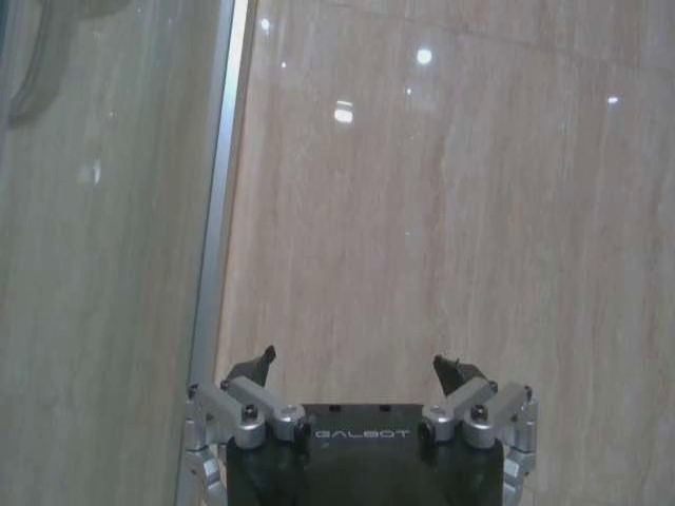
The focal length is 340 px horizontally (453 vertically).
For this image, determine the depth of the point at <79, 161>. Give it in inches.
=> About 22.6 inches
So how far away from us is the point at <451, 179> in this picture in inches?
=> About 25.0 inches
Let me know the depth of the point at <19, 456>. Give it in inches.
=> About 21.6 inches
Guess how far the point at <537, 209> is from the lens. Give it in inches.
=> About 25.1 inches
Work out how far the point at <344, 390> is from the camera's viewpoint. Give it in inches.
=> About 24.2 inches
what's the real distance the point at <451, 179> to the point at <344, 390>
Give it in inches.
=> About 13.9 inches
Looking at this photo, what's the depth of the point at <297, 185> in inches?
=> About 24.8 inches
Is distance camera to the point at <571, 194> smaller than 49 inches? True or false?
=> True
